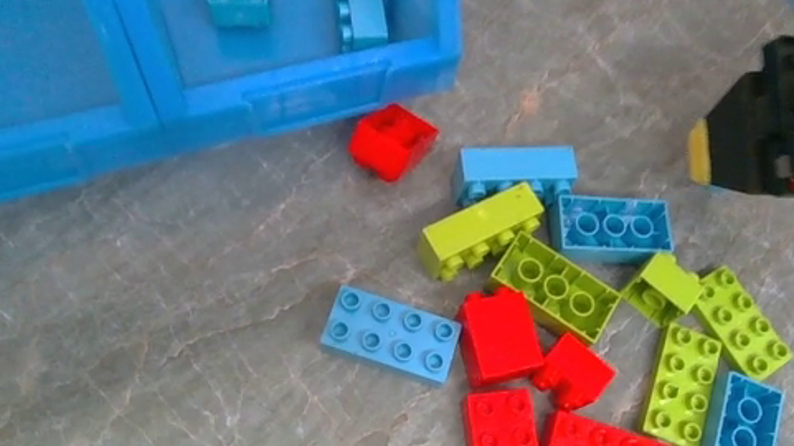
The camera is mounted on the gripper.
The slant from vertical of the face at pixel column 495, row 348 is 89 degrees.
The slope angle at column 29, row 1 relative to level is 1 degree.
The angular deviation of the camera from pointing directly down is 25 degrees.
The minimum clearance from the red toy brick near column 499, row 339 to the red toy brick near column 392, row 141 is 75 mm.
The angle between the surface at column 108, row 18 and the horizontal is 60 degrees.
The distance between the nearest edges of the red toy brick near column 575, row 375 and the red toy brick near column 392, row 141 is 117 mm.
